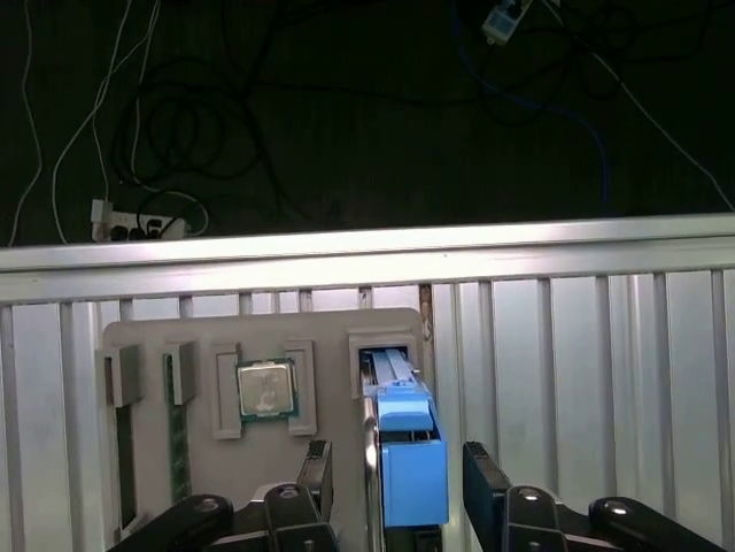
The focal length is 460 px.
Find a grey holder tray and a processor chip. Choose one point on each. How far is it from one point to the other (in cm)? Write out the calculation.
Grey holder tray: at (333, 334), depth ~ 29.3 cm
Processor chip: at (267, 389), depth ~ 28.0 cm
Gap in the image plane ~ 5.2 cm
Depth gap = 29.3 - 28.0 = 1.3 cm
Straight-line distance = sqrt(gap in the image plane**2 + depth gap**2) = sqrt(5.2**2 + 1.3**2) = 5.4 cm
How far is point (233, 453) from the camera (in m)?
0.292
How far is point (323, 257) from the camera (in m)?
0.302
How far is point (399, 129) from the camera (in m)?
1.132
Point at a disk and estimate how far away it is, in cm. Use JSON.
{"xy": [408, 461], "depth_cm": 14.3}
